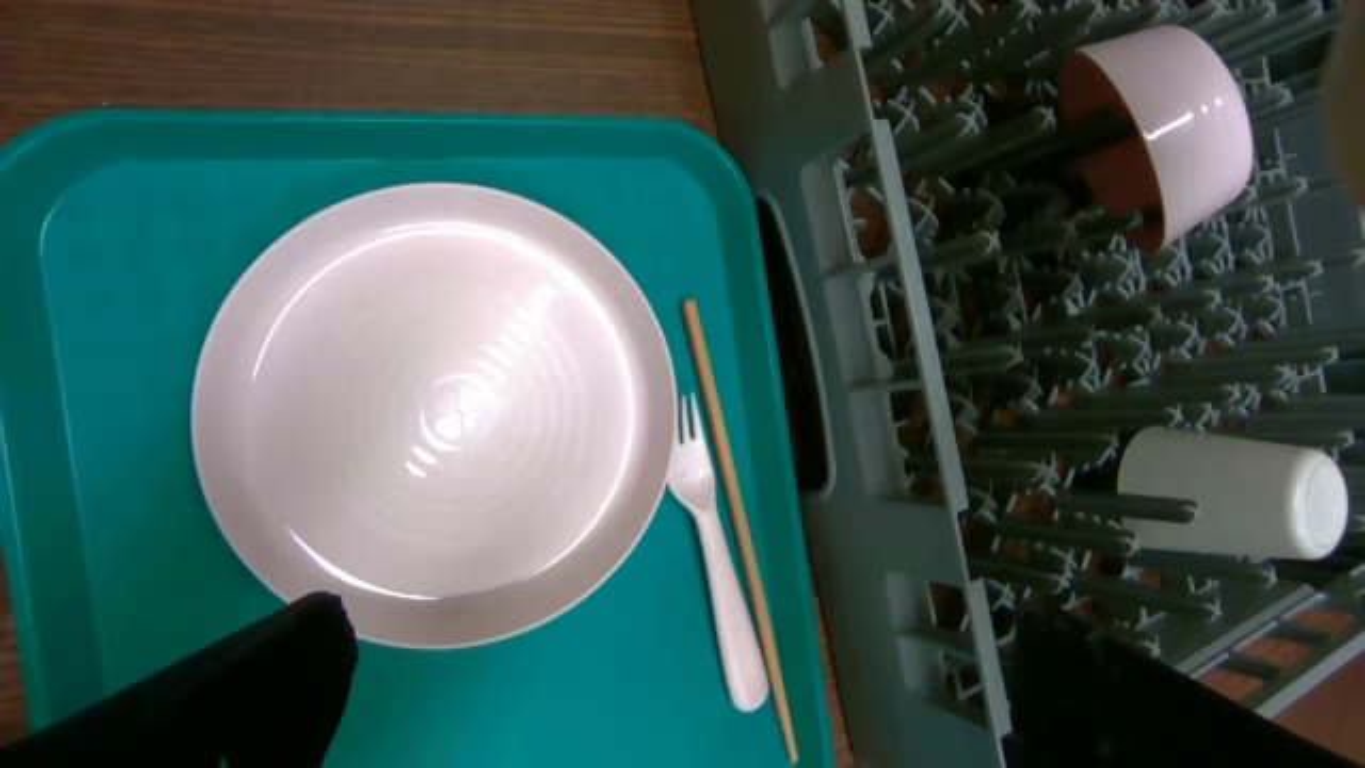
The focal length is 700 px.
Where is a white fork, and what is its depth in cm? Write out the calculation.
Position in the image: (689, 466)
Edge pixels: (678, 427), (750, 710)
Apparent span = sqrt((750 - 678)^2 + (710 - 427)^2) = 292 px
Real span: about 14.3 cm
Depth = focal length * real span / apparent span = 700 * 14.3 / 292 = 34.3 cm
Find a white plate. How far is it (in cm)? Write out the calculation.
Position in the image: (438, 397)
Edge pixels: (222, 306), (649, 520)
Apparent span = sqrt((649 - 222)^2 + (520 - 306)^2) = 478 px
Real span: about 18.5 cm
Depth = focal length * real span / apparent span = 700 * 18.5 / 478 = 27.1 cm
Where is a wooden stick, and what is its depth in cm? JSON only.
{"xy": [689, 306], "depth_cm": 33.8}
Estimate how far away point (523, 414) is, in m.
0.304
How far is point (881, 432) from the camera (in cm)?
30.9
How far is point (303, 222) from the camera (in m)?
0.259
